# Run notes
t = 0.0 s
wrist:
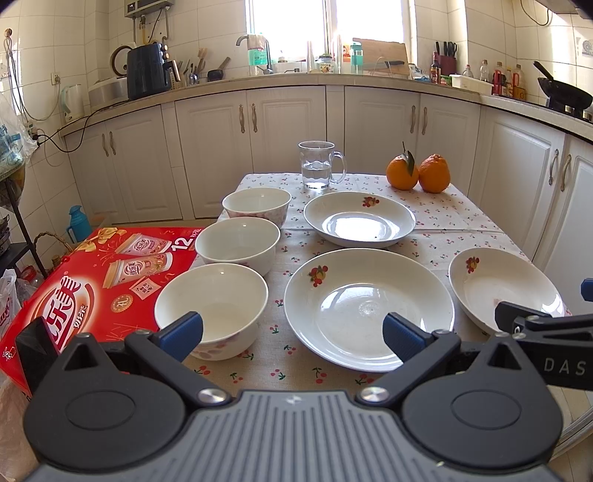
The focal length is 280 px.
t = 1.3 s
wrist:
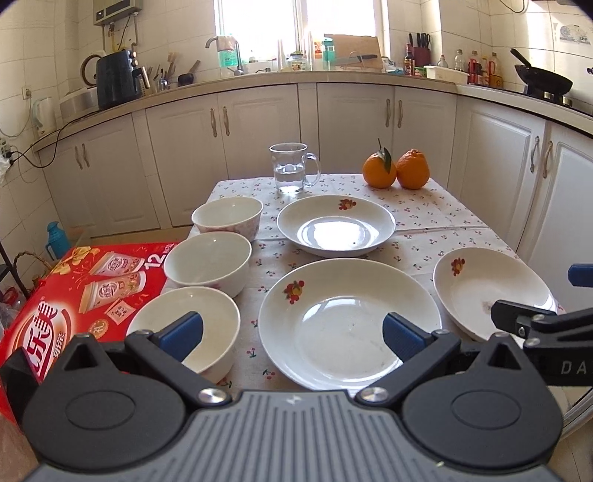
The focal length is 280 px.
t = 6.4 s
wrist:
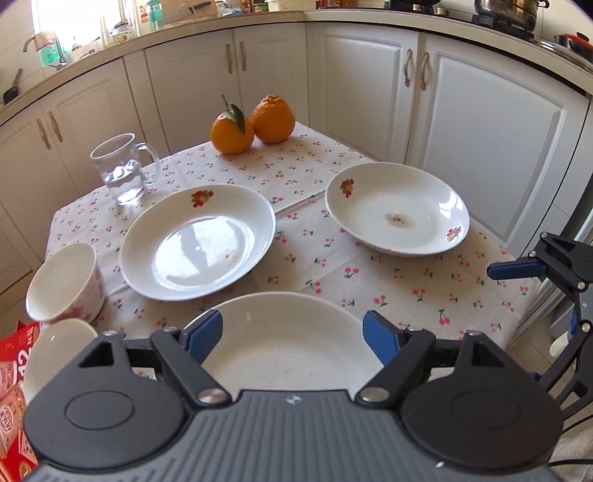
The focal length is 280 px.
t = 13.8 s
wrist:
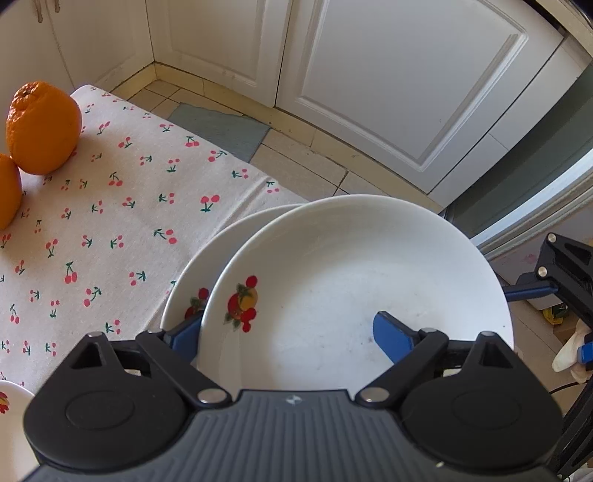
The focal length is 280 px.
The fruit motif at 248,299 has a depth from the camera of fourteen centimetres.
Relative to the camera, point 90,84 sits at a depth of sixty-eight centimetres.
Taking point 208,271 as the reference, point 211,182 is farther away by six centimetres.
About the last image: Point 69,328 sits fifteen centimetres from the camera.
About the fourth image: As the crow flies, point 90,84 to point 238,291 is one hundred twelve centimetres.
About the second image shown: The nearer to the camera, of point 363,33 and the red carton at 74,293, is the red carton at 74,293.
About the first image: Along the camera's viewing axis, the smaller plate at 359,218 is forty-eight centimetres out.
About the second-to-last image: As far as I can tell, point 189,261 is thirty centimetres from the camera.
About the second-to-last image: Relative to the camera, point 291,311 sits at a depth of twenty-three centimetres.
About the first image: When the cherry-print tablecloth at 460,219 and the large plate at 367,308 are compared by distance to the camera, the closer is the large plate.
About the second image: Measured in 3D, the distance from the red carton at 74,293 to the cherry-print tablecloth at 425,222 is sixty-six centimetres.
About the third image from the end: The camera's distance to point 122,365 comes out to eight centimetres.
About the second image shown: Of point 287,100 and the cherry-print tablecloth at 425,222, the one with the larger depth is point 287,100.
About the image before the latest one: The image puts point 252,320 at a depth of twenty-three centimetres.
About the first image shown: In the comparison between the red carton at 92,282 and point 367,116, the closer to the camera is the red carton at 92,282.
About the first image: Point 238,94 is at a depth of one hundred fifteen centimetres.
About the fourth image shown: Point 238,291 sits fourteen centimetres from the camera.
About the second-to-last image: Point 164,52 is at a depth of seventy-nine centimetres.
